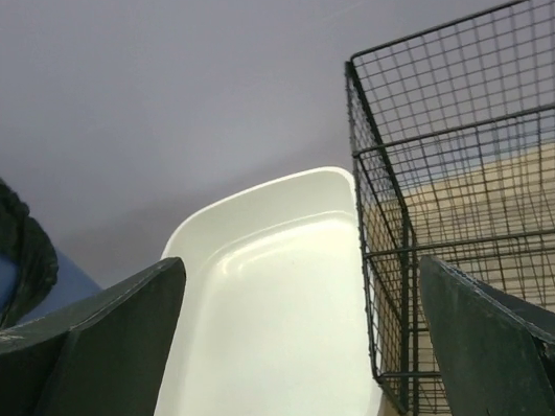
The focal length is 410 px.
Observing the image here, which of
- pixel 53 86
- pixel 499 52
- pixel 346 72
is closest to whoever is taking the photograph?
pixel 346 72

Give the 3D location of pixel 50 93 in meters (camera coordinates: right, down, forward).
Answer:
(-0.280, -0.142, 0.526)

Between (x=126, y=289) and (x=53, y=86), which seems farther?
(x=53, y=86)

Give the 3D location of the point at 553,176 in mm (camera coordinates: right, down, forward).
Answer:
(319, -37, 453)

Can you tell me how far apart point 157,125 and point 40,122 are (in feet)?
0.496

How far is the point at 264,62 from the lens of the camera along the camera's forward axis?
0.492m

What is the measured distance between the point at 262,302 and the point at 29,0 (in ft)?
1.399

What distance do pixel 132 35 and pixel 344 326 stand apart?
40.4 cm

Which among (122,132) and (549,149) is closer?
(549,149)

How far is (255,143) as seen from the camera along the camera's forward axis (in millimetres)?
562

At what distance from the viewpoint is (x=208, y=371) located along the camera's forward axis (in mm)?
479

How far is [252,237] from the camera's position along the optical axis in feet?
1.970

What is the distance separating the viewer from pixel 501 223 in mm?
444

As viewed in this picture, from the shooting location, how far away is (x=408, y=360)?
0.342 metres

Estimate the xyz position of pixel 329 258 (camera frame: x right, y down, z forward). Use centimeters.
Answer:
(6.6, 6.4, 51.6)

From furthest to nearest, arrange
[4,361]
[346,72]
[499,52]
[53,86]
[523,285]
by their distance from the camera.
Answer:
[53,86], [499,52], [523,285], [346,72], [4,361]

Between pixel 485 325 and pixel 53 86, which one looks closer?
pixel 485 325

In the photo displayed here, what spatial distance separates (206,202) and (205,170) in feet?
0.184

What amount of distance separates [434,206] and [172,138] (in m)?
0.353

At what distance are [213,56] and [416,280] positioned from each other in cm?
34.2

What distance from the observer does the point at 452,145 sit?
533 mm

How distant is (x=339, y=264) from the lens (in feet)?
1.650

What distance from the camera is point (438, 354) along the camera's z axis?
12.5 centimetres
